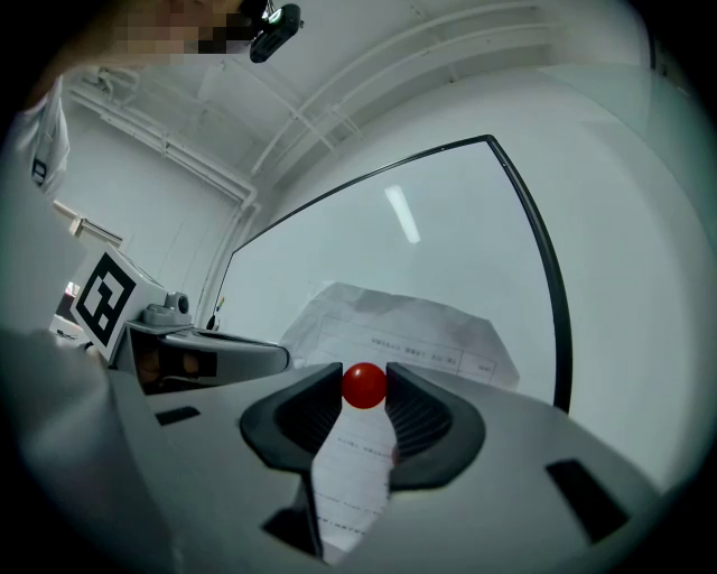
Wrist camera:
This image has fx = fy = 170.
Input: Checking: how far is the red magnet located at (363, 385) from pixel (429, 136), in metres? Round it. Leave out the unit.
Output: 1.22
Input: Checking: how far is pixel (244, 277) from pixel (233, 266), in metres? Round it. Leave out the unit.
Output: 0.27
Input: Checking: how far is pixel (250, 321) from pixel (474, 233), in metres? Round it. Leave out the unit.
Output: 0.55
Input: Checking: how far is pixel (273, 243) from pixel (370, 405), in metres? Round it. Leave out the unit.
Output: 0.55
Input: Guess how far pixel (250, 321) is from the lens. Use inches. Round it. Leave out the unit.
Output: 17
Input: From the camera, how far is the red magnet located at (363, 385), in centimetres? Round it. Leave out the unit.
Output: 10
